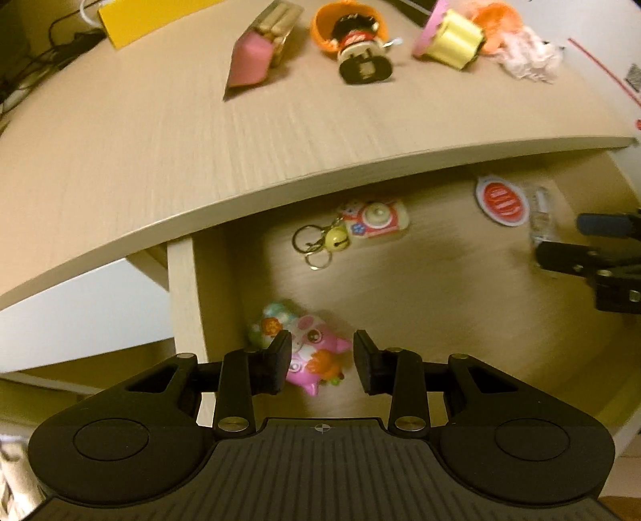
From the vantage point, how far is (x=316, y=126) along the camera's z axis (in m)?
0.145

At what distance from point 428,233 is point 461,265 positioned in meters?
0.040

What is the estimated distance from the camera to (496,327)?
0.716ft

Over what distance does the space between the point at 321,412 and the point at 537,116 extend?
262 millimetres

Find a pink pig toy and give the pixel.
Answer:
(310, 354)

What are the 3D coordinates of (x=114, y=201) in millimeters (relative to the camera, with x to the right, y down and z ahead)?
(-114, -33, 131)

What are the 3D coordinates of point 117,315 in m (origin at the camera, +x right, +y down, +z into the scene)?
(-0.157, 0.039, 0.186)

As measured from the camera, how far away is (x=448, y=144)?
0.139 meters

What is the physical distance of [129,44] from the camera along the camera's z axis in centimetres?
25.6

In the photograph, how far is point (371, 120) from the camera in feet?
0.480

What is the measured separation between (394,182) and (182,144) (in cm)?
19.6

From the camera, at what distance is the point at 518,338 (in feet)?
0.699

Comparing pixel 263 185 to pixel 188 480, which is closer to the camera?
pixel 188 480

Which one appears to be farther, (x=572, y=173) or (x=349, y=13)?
(x=572, y=173)

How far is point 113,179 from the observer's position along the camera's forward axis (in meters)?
0.138

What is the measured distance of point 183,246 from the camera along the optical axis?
149mm

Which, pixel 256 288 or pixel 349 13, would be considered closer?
pixel 349 13

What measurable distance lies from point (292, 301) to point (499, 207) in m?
0.217
